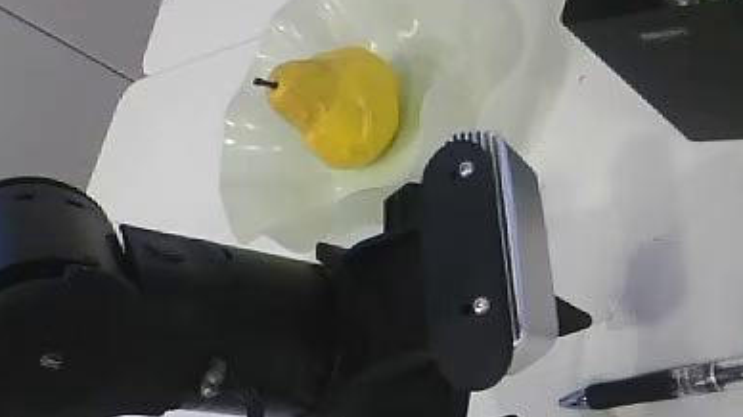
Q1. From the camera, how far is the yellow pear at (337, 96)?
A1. It's roughly 22 inches from the lens.

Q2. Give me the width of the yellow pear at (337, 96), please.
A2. Something like 3 inches.

